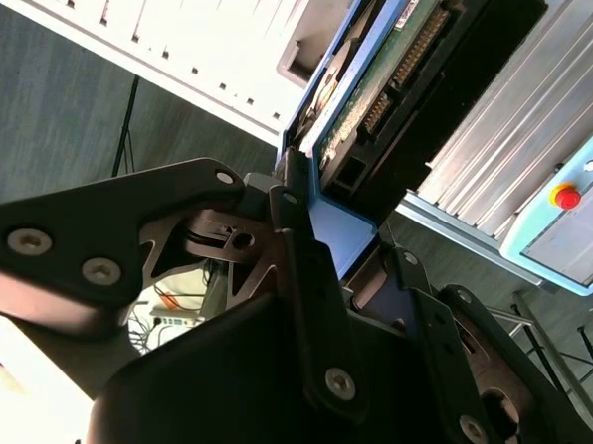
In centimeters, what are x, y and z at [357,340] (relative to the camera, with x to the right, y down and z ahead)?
(1.3, 2.6, 8.6)

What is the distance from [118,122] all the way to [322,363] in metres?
1.52

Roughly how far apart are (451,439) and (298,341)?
3.1cm

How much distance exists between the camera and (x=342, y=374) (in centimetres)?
6.8

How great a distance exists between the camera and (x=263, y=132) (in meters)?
0.55

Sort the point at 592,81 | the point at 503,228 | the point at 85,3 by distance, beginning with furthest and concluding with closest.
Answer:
the point at 503,228 > the point at 592,81 > the point at 85,3

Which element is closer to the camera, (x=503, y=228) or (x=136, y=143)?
(x=503, y=228)

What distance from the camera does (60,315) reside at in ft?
0.21

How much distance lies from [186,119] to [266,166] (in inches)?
12.77

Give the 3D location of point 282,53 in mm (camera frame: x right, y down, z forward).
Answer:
(-18, -214, 497)

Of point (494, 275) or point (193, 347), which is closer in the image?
point (193, 347)

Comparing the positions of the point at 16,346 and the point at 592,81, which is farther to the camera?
the point at 592,81

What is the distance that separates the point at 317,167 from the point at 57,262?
0.10 meters

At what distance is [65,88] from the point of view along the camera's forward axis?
4.407ft

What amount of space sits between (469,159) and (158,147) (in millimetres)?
1170

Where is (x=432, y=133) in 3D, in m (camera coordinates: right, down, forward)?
(0.040, -0.026, 0.116)

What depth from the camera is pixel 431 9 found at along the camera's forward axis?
10.6 centimetres

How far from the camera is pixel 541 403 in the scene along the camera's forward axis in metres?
0.09

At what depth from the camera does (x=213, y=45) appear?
495mm

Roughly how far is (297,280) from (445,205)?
1.878 ft

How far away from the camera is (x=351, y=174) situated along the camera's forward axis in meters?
0.13

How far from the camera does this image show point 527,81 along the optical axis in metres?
0.51

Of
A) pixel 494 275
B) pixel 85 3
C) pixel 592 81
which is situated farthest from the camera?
pixel 494 275
